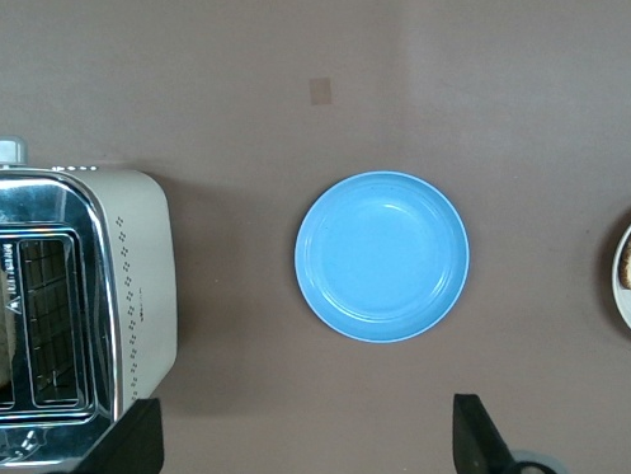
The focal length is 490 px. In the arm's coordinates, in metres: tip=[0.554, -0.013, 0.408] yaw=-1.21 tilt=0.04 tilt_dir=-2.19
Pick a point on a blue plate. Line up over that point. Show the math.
Blue plate: pixel (381, 247)
Spot straight below the gripper: (324, 231)
Error right in the image ≈ 0.065 m
Error up in the image ≈ -0.020 m
Image right, in the arm's axes = (cos(yaw), sin(yaw)) = (cos(-1.21), sin(-1.21)) = (0.353, -0.936)
Image up, in the arm's axes = (-sin(yaw), cos(yaw)) = (0.936, 0.353)
Move = error right · image right + error up · image up = 0.065 · (0.353, -0.936) + (-0.020) · (0.936, 0.353) = (0.004, -0.068) m
Target = tip + move = (0.554, -0.013) + (0.004, -0.068) = (0.558, -0.081) m
Length of the move = √(0.004² + (-0.068)²) = 0.068 m
Lined up to begin with (within 0.02 m)? 0.068 ≥ 0.02, so no
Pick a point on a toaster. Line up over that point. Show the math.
Toaster: pixel (76, 235)
Spot straight below the gripper: (324, 231)
Error right in the image ≈ -0.194 m
Error up in the image ≈ 0.027 m
Image right, in the arm's axes = (cos(yaw), sin(yaw)) = (cos(-1.21), sin(-1.21)) = (0.353, -0.936)
Image up, in the arm's axes = (-sin(yaw), cos(yaw)) = (0.936, 0.353)
Move = error right · image right + error up · image up = -0.194 · (0.353, -0.936) + 0.027 · (0.936, 0.353) = (-0.043, 0.191) m
Target = tip + move = (0.554, -0.013) + (-0.043, 0.191) = (0.511, 0.178) m
Length of the move = √((-0.043)² + 0.191²) = 0.196 m
Lined up to begin with (within 0.02 m)? 0.196 ≥ 0.02, so no
